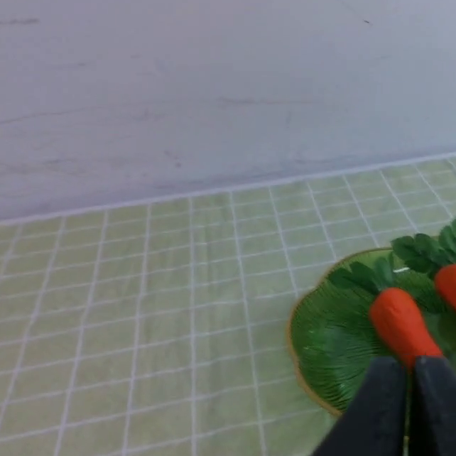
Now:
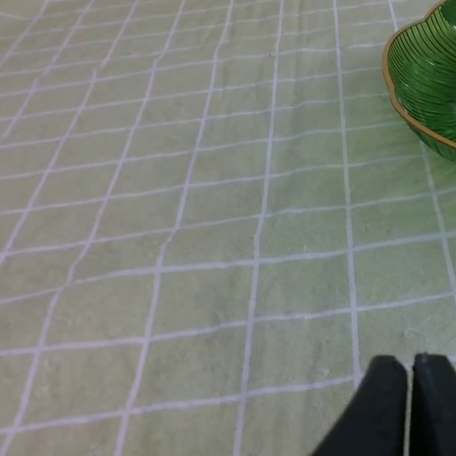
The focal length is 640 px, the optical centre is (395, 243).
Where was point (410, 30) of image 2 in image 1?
[306, 299]
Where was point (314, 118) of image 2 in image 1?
[230, 373]
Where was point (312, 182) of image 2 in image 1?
[233, 442]
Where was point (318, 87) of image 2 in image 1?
[231, 340]
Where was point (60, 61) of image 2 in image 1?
out of view
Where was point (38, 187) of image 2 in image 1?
out of view
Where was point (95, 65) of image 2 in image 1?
[24, 322]
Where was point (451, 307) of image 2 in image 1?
out of view
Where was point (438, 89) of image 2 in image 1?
[331, 347]
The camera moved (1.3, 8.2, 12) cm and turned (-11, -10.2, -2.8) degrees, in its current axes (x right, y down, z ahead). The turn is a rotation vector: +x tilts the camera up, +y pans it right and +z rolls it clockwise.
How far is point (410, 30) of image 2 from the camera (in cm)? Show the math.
Same point in image 1: (306, 299)
Lens distortion: small
Corrected for the turn = (306, 299) rotated by (11, 10.2, 2.8) degrees = (421, 174)
Parallax in y = 174 - 30 = 144 px
Pixels from centre = 174 - 243 = -69 px
Depth = (focal length * move down - pixels from centre * move ahead) / parallax = (640 * 8.2 - (-69) * 12) / 144 = (5248 - (-828)) / 144 = 6076 / 144 = 42.2 cm
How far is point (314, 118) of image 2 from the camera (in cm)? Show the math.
Same point in image 1: (230, 373)
Lens distortion: small
Corrected for the turn = (230, 373) rotated by (11, 10.2, 2.8) degrees = (347, 241)
Parallax in y = 241 - 118 = 123 px
Pixels from centre = 241 - 243 = -2 px
Depth = (focal length * move down - pixels from centre * move ahead) / parallax = (640 * 8.2 - (-2) * 12) / 123 = (5248 - (-24)) / 123 = 5272 / 123 = 42.9 cm
